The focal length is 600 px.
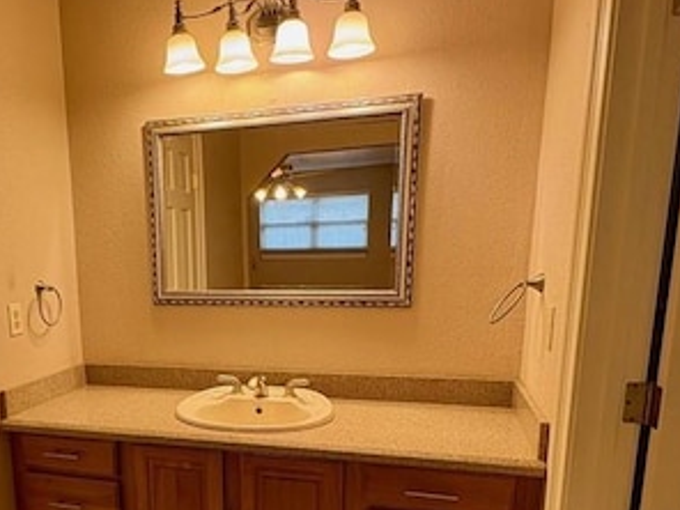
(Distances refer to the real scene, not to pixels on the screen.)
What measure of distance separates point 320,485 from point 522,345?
2.73ft

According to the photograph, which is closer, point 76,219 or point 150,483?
point 150,483

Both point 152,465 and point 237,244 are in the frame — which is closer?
point 152,465

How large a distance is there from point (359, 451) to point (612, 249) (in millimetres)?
780

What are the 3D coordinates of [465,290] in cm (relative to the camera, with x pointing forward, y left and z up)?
(215, -39, -14)

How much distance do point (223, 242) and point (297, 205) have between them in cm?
30

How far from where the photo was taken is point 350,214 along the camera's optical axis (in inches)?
86.9

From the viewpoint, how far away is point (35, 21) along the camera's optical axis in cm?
216

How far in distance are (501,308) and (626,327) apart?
0.78 meters

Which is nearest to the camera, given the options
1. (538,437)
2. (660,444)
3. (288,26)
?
(660,444)

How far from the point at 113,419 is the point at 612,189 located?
1521 millimetres

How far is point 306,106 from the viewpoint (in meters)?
2.20

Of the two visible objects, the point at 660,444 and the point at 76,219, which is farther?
the point at 76,219

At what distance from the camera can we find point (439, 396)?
7.05 ft

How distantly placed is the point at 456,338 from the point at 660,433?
2.87 feet

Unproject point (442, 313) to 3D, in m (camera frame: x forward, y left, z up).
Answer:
(2.17, -0.33, -0.22)

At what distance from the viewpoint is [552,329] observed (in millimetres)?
1638

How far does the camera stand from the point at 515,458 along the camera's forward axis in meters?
1.64

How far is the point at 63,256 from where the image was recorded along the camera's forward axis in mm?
2221

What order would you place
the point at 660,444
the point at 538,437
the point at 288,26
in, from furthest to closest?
the point at 288,26
the point at 538,437
the point at 660,444

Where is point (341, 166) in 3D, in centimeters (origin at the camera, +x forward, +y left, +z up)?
(220, 2, 28)

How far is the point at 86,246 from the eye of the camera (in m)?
2.30

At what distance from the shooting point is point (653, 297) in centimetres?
136
